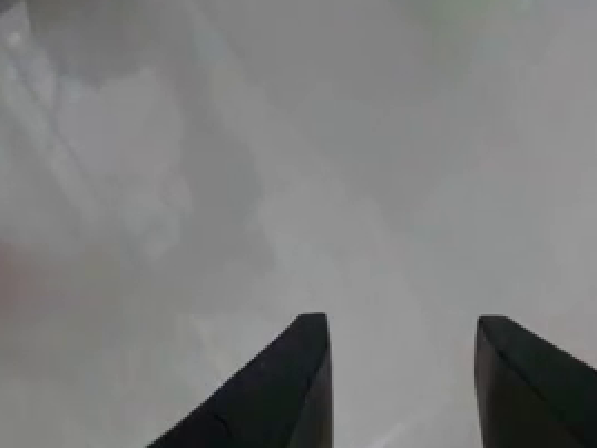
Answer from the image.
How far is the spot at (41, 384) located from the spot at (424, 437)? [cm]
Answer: 22.2
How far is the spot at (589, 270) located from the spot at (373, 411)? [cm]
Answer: 13.2
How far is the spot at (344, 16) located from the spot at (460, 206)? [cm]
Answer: 14.1
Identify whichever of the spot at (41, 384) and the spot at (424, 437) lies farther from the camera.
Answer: spot at (41, 384)
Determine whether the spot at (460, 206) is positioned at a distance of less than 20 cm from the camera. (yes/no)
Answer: no
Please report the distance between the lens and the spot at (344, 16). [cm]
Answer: 44.1
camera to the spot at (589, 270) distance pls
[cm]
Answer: 36.2
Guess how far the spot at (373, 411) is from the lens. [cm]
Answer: 37.2
